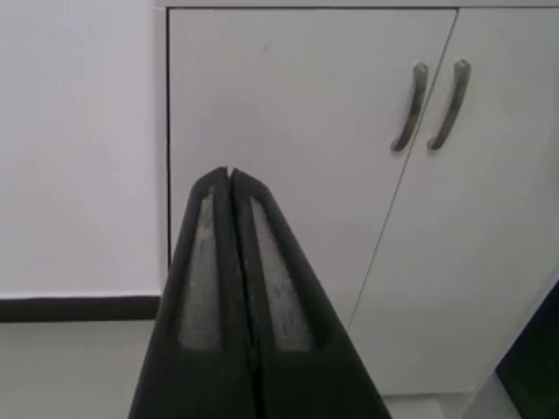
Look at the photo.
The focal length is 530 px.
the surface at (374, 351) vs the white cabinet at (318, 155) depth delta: 24.7 cm.
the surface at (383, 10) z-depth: 43.0 cm.
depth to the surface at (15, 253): 86.5 cm.
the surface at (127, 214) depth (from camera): 85.5 cm.
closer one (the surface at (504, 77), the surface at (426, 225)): The surface at (504, 77).
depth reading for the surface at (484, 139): 54.4 cm.
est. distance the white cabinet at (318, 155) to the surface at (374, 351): 35.7 cm.
